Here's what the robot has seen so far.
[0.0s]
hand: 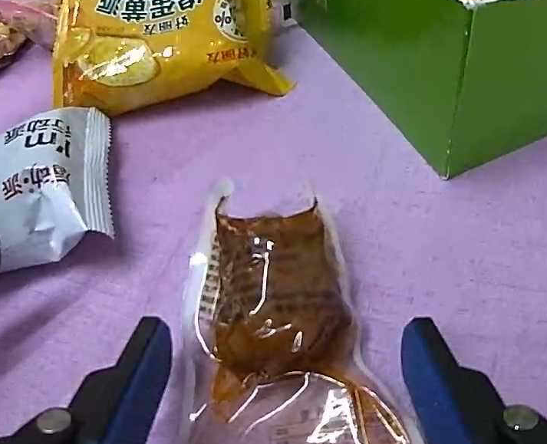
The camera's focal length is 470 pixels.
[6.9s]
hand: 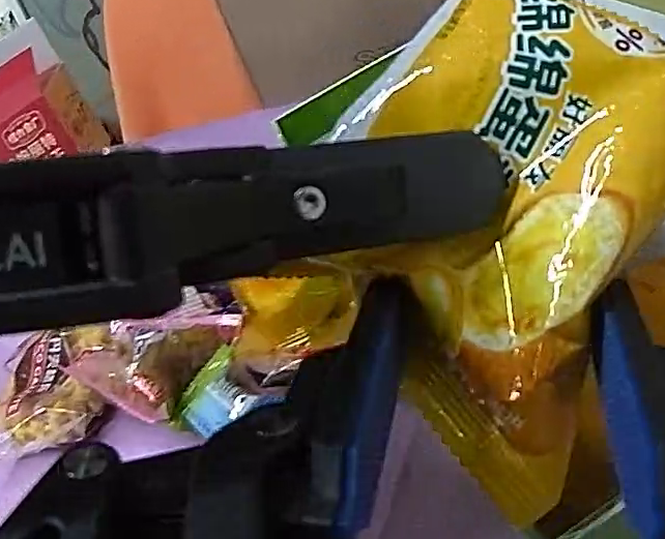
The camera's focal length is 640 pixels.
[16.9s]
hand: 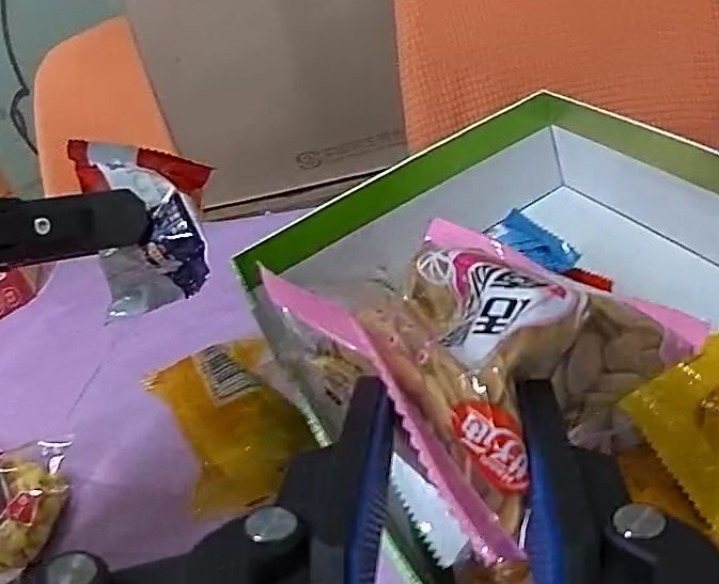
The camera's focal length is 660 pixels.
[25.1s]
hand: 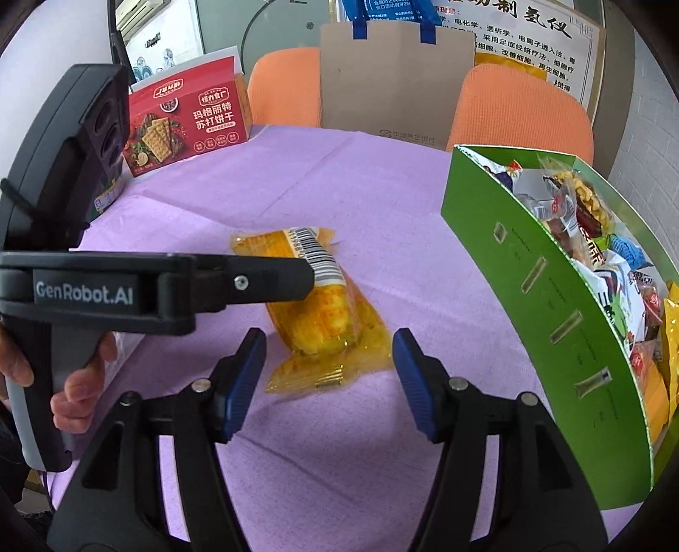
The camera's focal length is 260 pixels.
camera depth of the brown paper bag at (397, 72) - 51.3 centimetres
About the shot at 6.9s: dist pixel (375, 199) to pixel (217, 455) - 4.5 centimetres
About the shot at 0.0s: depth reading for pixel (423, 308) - 13.2 centimetres
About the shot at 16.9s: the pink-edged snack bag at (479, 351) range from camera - 12.1 centimetres
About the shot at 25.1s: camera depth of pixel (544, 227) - 10.1 centimetres
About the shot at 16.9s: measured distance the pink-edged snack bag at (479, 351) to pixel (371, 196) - 24.4 centimetres
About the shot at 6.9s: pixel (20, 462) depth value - 34.4 centimetres
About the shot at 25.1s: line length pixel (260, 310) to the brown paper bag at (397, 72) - 66.6 centimetres
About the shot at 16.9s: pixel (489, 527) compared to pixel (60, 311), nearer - pixel (489, 527)
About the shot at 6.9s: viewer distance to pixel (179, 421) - 28.3 centimetres
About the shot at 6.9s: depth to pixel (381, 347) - 10.4 centimetres
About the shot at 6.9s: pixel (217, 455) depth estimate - 8.0 centimetres
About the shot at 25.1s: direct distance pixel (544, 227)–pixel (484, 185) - 5.6 centimetres
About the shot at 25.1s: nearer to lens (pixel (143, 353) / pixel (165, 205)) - pixel (143, 353)
